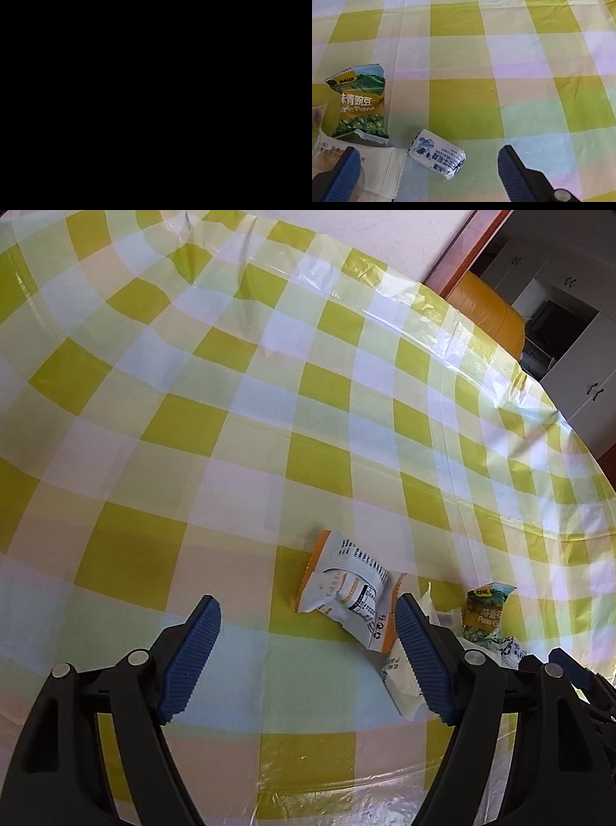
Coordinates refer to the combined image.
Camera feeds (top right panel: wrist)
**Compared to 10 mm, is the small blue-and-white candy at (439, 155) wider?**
yes

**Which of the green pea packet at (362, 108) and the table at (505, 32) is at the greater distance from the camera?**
the table

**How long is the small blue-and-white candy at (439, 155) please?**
36 mm

